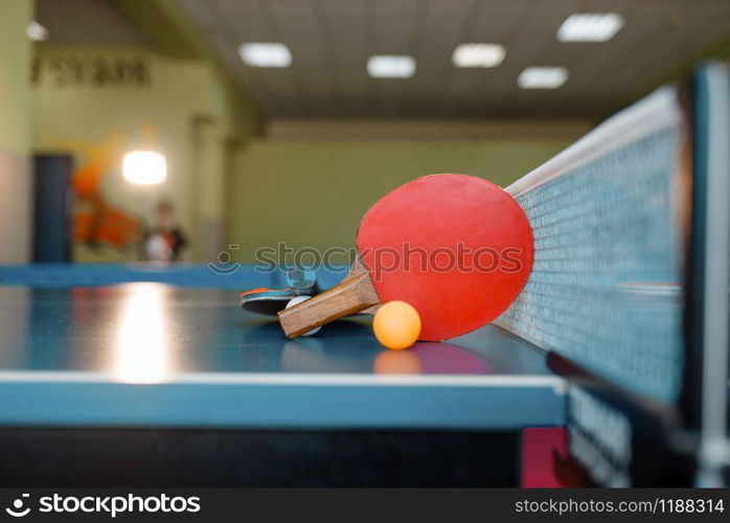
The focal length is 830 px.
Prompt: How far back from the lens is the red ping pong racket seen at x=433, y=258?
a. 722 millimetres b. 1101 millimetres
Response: a.

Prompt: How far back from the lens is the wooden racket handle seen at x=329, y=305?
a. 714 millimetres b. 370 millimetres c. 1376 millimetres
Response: a.

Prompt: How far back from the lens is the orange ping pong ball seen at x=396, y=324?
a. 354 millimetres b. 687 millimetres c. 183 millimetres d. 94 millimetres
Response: b.

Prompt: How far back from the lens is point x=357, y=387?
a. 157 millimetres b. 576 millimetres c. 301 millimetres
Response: b.

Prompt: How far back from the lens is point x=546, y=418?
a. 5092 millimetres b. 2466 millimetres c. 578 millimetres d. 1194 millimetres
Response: c.

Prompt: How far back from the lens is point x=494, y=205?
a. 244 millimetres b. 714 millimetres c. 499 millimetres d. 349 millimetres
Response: b.

